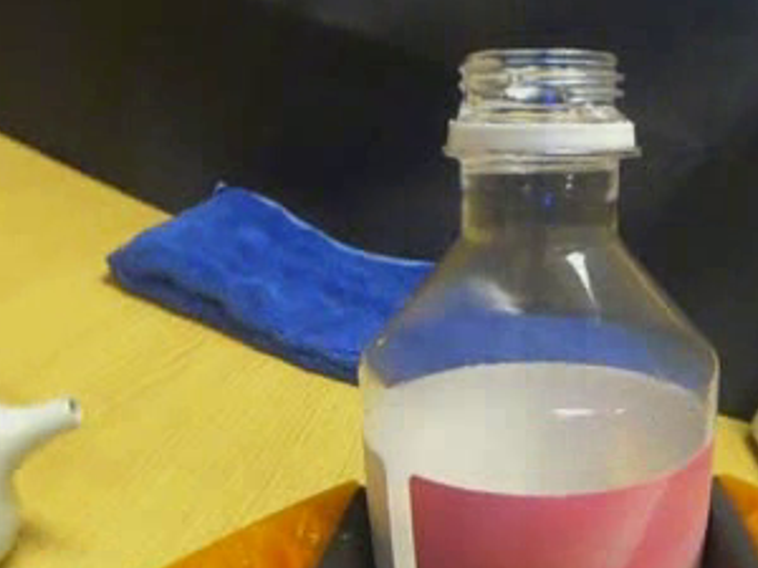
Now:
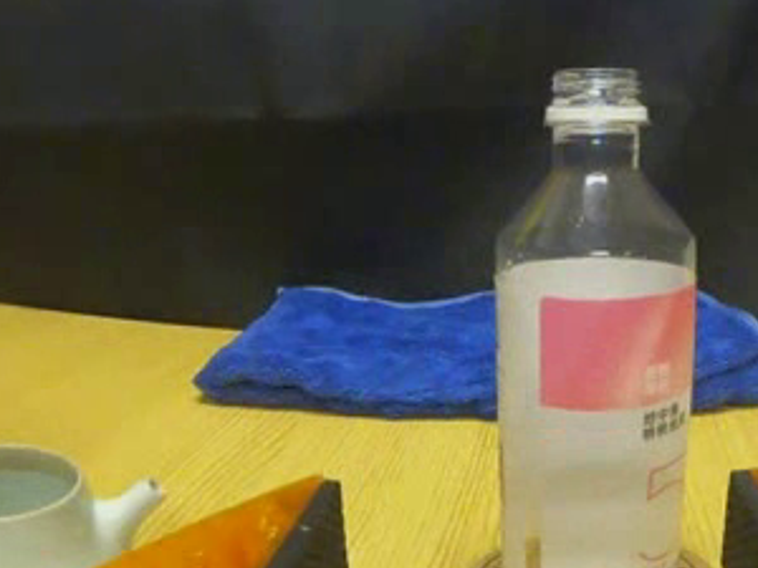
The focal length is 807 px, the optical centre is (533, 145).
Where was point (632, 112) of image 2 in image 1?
moved
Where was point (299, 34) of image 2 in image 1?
out of view
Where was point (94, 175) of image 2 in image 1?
[72, 10]
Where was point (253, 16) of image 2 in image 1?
out of view
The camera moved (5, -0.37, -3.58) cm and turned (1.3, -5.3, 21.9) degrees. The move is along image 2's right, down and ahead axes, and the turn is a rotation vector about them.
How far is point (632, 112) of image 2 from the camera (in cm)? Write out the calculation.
In image 1: it moved, so can't triangulate
Depth by eye ~ 23.5 cm
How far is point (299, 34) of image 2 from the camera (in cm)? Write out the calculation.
In image 1: out of view, so can't triangulate
Depth by eye ~ 59.5 cm
